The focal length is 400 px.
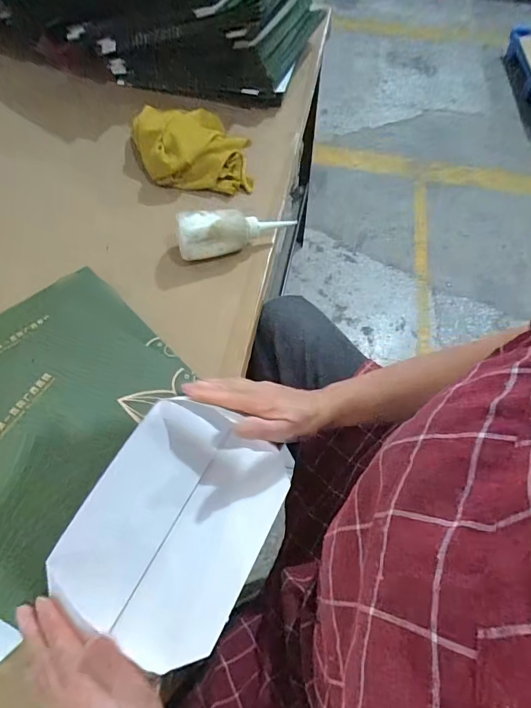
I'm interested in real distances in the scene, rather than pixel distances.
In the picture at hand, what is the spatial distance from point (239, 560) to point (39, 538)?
0.178m

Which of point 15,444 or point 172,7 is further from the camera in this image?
point 172,7

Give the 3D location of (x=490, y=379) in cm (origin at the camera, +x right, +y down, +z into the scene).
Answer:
(10.3, 1.2, 18.5)

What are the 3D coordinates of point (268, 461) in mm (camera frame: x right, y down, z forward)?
(3, 114, 425)

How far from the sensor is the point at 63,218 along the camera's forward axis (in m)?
0.678

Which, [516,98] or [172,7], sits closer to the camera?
[172,7]

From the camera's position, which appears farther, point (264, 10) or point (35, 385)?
point (264, 10)

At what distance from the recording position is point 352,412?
1.354 ft

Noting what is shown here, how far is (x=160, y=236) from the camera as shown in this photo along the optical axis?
0.643 meters

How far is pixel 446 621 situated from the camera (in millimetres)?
128

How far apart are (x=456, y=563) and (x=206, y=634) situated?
0.285 metres

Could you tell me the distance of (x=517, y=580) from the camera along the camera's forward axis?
119 millimetres

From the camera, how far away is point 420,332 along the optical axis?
1.440 m

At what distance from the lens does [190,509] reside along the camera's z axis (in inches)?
15.49

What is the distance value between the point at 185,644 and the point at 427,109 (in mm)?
2807

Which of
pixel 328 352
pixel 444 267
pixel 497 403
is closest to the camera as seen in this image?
pixel 497 403

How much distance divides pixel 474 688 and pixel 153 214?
0.648 m

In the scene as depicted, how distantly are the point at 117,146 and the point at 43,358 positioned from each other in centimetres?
43.1

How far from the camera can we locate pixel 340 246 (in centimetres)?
164.0

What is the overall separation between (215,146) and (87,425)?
18.95 inches

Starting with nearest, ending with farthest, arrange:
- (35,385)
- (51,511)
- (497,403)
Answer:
(497,403) < (51,511) < (35,385)

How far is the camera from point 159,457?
39.6 centimetres

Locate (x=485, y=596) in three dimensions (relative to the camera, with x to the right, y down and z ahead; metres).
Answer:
(0.068, 0.076, 0.125)
